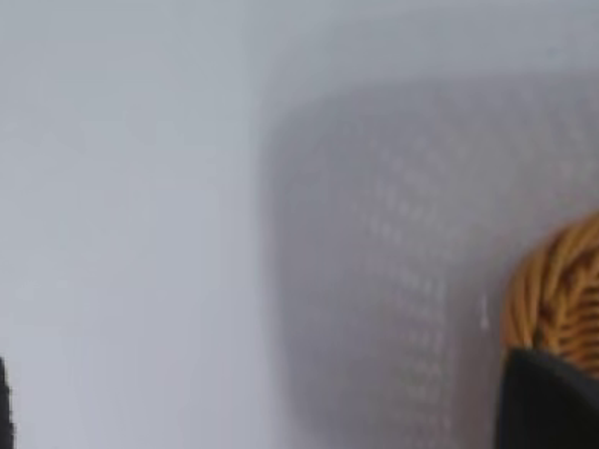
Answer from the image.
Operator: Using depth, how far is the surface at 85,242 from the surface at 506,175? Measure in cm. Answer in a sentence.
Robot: distance from the surface at 85,242 to the surface at 506,175 is roughly 16.2 cm
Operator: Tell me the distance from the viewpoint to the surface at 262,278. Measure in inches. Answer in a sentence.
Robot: Seen from the camera, the surface at 262,278 lies at a depth of 11.9 in.
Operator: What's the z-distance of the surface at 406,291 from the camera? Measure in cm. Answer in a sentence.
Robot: The estimated depth of the surface at 406,291 from the camera is 31.0 cm.
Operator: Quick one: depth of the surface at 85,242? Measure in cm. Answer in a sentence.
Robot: The surface at 85,242 sits 29.1 cm from the camera.
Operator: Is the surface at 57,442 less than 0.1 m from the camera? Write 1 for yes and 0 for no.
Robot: 0
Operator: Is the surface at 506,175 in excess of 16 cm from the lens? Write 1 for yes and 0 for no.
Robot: 1
